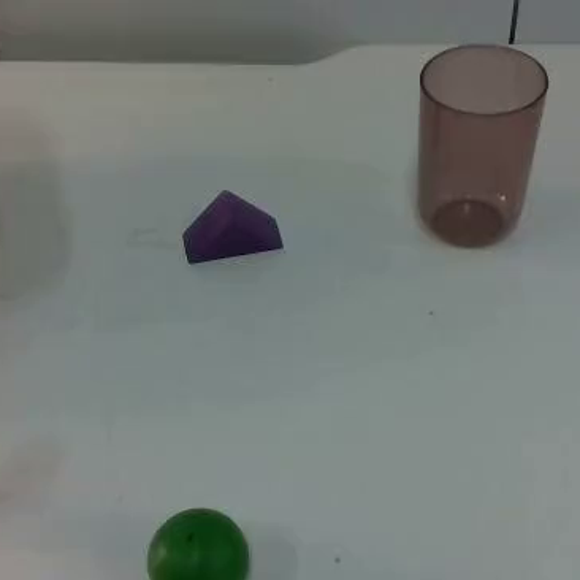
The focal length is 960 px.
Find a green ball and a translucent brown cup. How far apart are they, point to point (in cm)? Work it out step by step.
Green ball: pixel (197, 557), depth ≈ 40.9 cm
Translucent brown cup: pixel (480, 141), depth ≈ 51.5 cm
Gap across the image ≈ 24.7 cm
Depth gap = 51.5 − 40.9 = 10.6 cm
Total distance = √(gap across the image² + depth gap²) = √(24.7² + 10.6²) = 26.9 cm
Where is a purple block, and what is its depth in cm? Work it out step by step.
Position in the image: (232, 228)
Edge pixels: (184, 231), (272, 217)
Size in pixels = √((272 − 184)² + (231 − 217)²) = 89 px
True size ≈ 5.4 cm
Depth = focal length × true size ÷ size in pixels = 960 × 5.4 ÷ 89 = 58.2 cm
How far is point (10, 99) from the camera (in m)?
0.706
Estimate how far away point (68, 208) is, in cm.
62.3
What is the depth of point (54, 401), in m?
0.518
